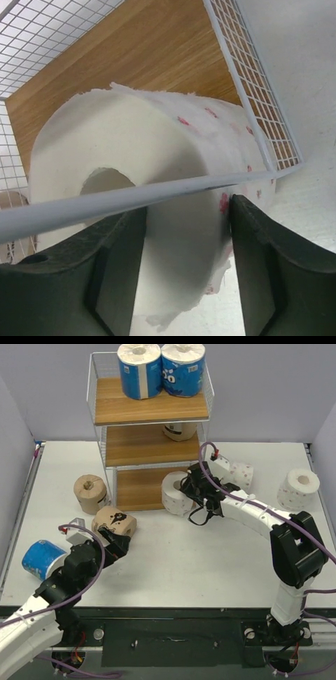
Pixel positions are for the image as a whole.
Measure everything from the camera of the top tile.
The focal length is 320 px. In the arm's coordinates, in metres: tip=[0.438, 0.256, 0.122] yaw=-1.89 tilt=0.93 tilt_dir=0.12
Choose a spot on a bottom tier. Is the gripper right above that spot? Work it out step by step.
Bottom tier: at (129, 60)
Going straight down, the gripper lands at: (188, 199)
Error right in the image ~ -0.117 m
Error up in the image ~ 0.099 m
Image right, in the arm's axes = (cos(yaw), sin(yaw)) = (cos(-1.89), sin(-1.89)) = (-0.314, -0.949)
Image up, in the arm's axes = (-sin(yaw), cos(yaw)) = (0.949, -0.314)
Move = error right * image right + error up * image up = -0.117 * (-0.314, -0.949) + 0.099 * (0.949, -0.314) = (0.131, 0.080) m
New position = tip + move = (0.438, 0.256) + (0.131, 0.080) = (0.569, 0.336) m
Distance to move = sqrt(0.131**2 + 0.080**2) = 0.153 m
Lined up (within 0.02 m)? 0.153 >= 0.02, so no
